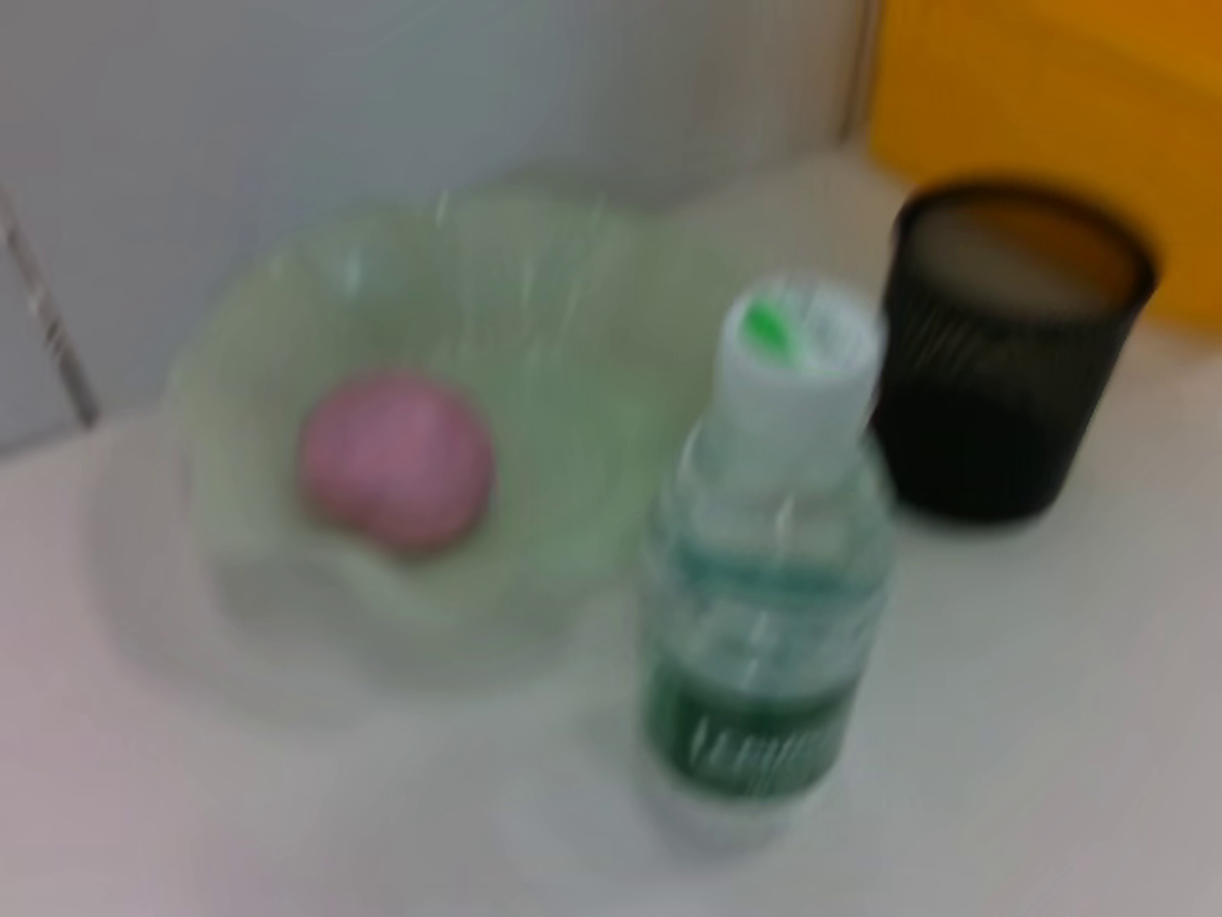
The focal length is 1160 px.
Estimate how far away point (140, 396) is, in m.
0.461
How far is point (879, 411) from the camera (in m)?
0.416
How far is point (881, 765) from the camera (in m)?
0.357
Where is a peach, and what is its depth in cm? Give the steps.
Position in the image: (394, 459)
Opposite edges: (300, 441), (491, 483)
Apparent span = √((491 − 300)² + (483 − 441)²) = 196 px
True span ≈ 6.5 cm
Distance = focal length × true span / apparent span = 1160 × 6.5 / 196 = 38.5 cm
